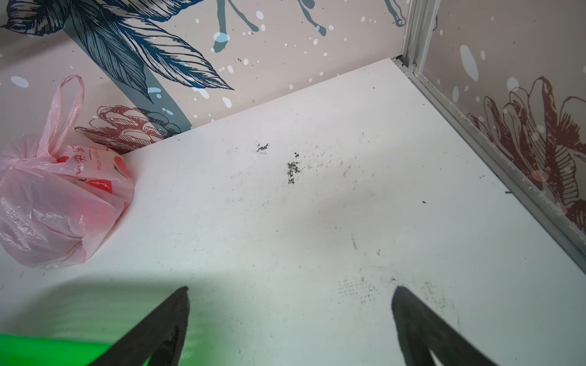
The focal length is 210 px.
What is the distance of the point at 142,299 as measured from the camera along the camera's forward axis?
32.6 cm

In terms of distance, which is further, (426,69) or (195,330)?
(426,69)

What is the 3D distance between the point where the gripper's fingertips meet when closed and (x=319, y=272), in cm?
20.4

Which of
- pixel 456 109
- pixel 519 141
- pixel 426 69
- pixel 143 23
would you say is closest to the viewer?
pixel 519 141

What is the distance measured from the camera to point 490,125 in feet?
1.175

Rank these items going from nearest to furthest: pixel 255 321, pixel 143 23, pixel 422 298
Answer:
pixel 422 298 < pixel 255 321 < pixel 143 23

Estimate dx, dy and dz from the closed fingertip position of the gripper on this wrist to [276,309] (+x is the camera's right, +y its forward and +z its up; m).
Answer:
(-0.020, 0.178, -0.109)

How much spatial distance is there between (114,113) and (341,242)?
58.3cm

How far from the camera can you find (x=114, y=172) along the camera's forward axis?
441 mm

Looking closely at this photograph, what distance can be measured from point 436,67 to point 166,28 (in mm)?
560

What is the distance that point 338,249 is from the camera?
11.55 inches

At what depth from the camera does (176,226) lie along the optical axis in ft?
1.266

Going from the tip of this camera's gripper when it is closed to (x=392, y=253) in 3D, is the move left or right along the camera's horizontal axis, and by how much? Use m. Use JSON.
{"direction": "right", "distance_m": 0.134}

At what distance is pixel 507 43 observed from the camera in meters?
0.292

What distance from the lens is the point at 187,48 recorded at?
42.1 centimetres

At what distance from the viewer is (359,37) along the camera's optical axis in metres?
0.459

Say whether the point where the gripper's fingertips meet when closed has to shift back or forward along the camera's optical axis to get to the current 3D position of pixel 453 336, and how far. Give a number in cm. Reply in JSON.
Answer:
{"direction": "back", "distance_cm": 2.9}

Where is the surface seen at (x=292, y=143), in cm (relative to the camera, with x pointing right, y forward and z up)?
(0.2, 42.3, 7.2)

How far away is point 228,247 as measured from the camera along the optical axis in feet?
1.107

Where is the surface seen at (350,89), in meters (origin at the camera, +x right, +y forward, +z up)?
(0.134, 0.462, 0.192)

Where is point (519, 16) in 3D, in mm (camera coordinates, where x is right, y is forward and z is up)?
(300, 269, 201)

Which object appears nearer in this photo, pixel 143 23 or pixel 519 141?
pixel 519 141

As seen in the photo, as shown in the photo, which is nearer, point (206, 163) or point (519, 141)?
point (519, 141)

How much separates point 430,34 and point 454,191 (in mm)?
339

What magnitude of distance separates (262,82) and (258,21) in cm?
11.6

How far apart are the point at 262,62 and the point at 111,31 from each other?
28.3cm

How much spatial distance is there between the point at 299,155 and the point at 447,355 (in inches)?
13.87
